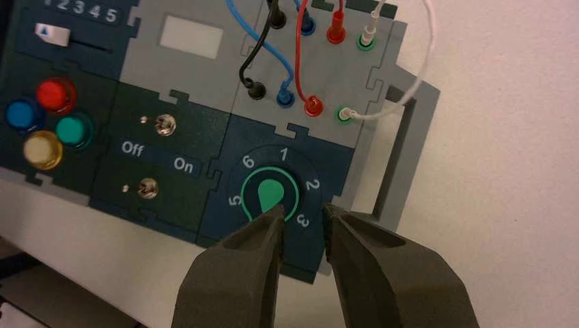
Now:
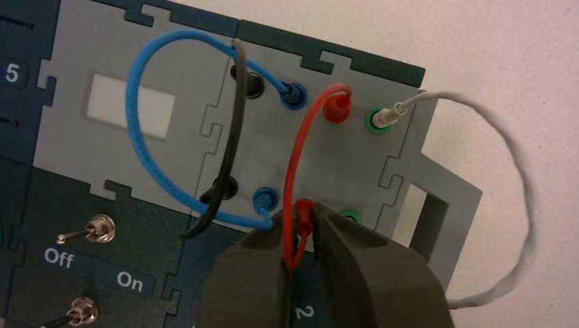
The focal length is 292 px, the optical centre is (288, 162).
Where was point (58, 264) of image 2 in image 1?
[131, 153]
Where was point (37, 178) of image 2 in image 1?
[121, 90]
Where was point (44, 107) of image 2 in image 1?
[131, 39]
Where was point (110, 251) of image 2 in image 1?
[170, 142]
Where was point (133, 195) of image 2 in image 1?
[190, 100]
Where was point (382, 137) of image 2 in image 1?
[368, 53]
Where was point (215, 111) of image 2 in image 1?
[251, 38]
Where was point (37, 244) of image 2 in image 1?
[118, 138]
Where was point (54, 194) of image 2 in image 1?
[132, 101]
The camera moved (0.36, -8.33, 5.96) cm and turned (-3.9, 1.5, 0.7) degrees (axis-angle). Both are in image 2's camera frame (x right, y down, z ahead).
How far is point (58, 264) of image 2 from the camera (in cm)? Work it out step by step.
In image 1: (131, 153)
Lens distortion: small
With the camera's turn undone = (131, 153) rotated by (3.9, -1.5, -0.7) degrees = (120, 135)
Shift in y = 135 - 264 = -129 px
Pixels from centre = 135 - 162 = -27 px
Depth = (focal length * move down - pixels from centre * move ahead) / shift = (292 * (-8.33) - (-27) * 5.96) / (-129) = (-2432.36 - (-160.92)) / (-129) = -2271.44 / (-129) = 17.6 cm
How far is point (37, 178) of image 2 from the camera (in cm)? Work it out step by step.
In image 1: (121, 90)
Lens distortion: small
With the camera's turn undone = (121, 90) rotated by (3.9, -1.5, -0.7) degrees = (106, 69)
Shift in y = 69 - 178 = -109 px
Pixels from centre = 69 - 162 = -93 px
Depth = (focal length * move down - pixels from centre * move ahead) / shift = (292 * (-8.33) - (-93) * 5.96) / (-109) = (-2432.36 - (-554.28)) / (-109) = -1878.08 / (-109) = 17.2 cm
